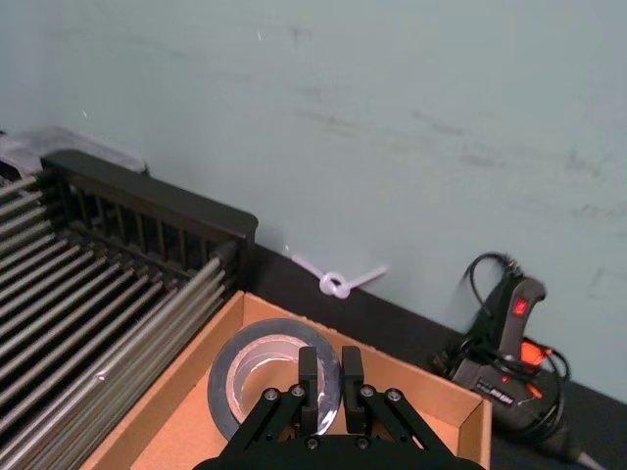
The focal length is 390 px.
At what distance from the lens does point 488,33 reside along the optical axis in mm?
242

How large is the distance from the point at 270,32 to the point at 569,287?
0.309 metres

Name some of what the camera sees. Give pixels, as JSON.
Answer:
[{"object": "silver tape", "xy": [256, 381]}]

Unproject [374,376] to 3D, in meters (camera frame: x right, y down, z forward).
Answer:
(0.045, 0.104, 0.295)

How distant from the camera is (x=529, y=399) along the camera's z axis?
0.892 feet

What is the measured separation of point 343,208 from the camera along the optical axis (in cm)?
35.7

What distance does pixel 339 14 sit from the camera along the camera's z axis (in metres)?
0.278

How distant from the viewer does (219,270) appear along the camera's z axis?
292 millimetres

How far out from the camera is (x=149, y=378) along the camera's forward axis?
24.7cm

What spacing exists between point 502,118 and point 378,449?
0.231 meters

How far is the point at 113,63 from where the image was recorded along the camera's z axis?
0.406 m

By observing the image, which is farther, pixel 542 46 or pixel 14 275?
pixel 14 275

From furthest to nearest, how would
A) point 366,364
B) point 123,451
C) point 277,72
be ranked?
point 277,72 → point 366,364 → point 123,451

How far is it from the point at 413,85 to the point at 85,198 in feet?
1.008

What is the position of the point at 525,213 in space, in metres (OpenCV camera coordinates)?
(0.155, -0.020, 0.283)

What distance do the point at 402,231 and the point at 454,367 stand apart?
0.391 ft

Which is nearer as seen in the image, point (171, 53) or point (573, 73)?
point (573, 73)

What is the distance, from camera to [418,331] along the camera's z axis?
1.175ft
